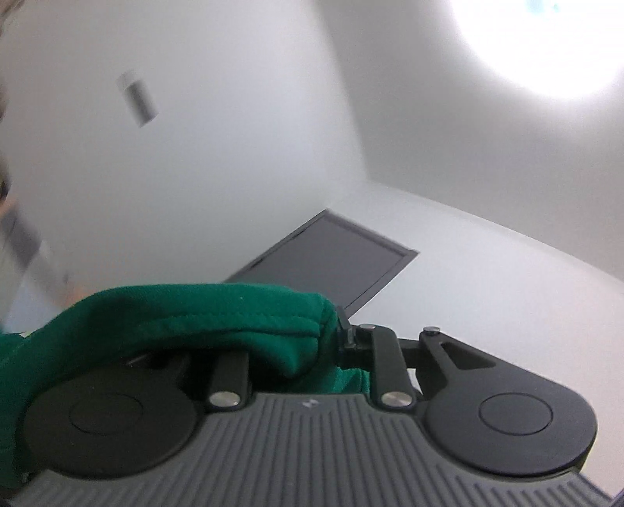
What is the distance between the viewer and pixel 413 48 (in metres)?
1.268

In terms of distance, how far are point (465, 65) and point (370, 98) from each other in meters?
0.767

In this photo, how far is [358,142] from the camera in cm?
211.8

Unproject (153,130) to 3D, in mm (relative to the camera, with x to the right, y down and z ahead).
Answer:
(-872, -647, 1279)

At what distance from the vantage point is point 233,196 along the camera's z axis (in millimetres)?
1720

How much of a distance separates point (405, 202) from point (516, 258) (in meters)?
0.879

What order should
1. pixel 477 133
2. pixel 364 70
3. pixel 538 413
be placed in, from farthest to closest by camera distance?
pixel 364 70 → pixel 477 133 → pixel 538 413

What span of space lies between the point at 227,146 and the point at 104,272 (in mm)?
1042

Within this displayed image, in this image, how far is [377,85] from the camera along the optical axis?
5.418ft

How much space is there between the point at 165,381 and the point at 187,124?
5.426 ft

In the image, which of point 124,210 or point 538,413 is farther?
point 124,210

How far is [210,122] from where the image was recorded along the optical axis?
145.6 cm

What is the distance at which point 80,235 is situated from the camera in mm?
1194

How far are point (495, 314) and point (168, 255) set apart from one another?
1.811 metres

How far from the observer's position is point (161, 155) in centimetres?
135.7

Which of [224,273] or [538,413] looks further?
[224,273]

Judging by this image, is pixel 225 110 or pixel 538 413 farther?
pixel 225 110

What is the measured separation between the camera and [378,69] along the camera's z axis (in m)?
1.548

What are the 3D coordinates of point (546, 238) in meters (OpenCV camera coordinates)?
(1.314, -0.078, 1.286)

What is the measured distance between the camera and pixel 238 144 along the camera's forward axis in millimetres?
1614

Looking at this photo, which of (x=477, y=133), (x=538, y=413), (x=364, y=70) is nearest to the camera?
(x=538, y=413)

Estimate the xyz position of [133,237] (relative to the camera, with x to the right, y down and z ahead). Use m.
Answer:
(-1.035, -0.083, 1.405)

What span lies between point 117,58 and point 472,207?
7.353ft
